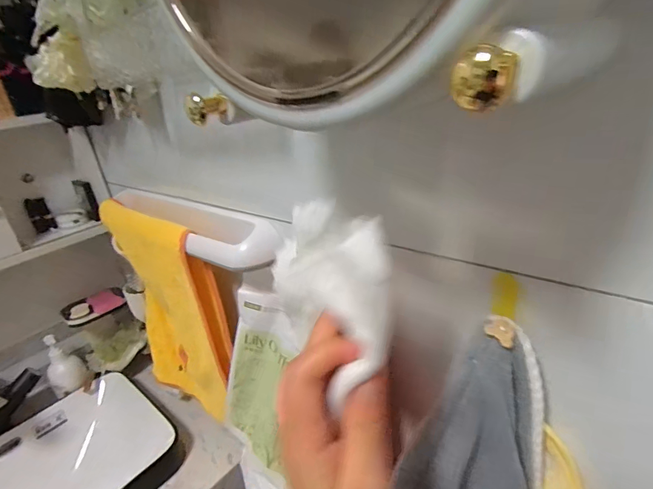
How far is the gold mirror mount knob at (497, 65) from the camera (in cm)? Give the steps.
Opposite edges: (450, 93), (546, 51)
Real span ≈ 3.2 cm
Span in pixels = √((546 - 450)² + (93 - 51)²) = 105 px
Focal length ≈ 390 px
Depth = focal length × real span / span in pixels = 390 × 3.2 / 105 = 11.9 cm
